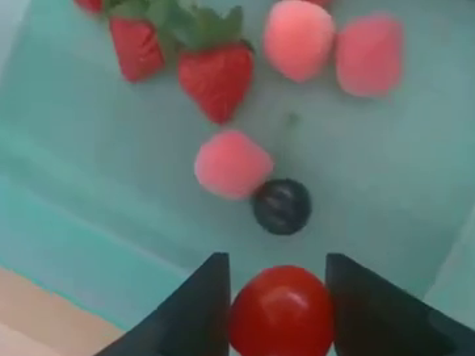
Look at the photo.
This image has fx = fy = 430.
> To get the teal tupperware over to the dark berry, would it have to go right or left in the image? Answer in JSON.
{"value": "left"}
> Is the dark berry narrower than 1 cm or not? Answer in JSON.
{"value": false}
